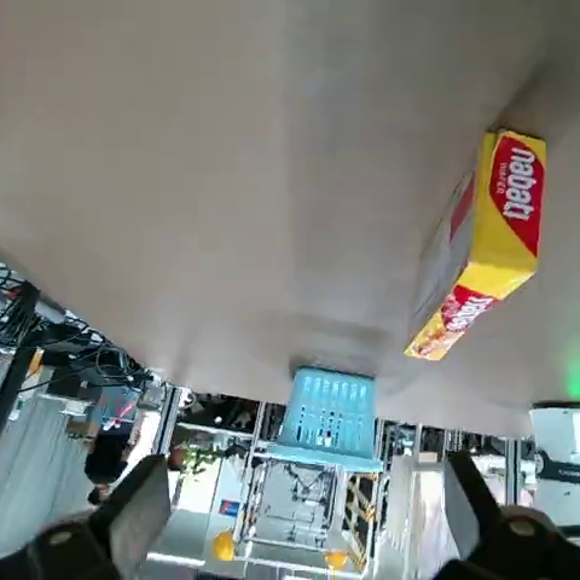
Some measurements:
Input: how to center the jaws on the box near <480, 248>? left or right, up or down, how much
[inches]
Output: 3.4 right, 2.6 up
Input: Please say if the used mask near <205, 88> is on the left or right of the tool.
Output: No used mask visible
